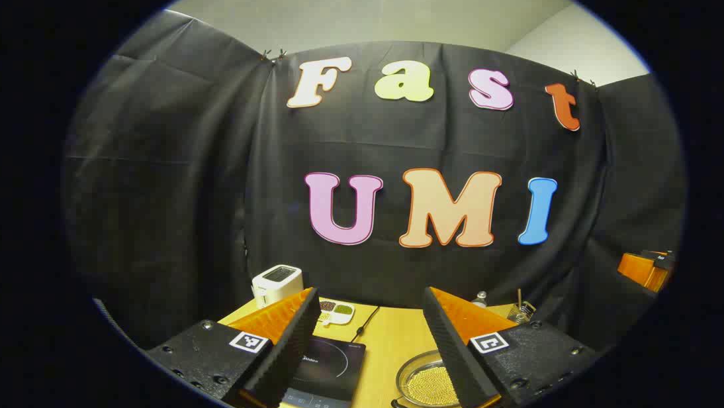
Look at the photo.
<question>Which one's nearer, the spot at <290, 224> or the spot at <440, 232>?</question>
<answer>The spot at <440, 232>.</answer>
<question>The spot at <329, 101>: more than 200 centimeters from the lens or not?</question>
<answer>No.</answer>
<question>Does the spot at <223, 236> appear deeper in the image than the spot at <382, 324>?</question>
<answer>Yes.</answer>
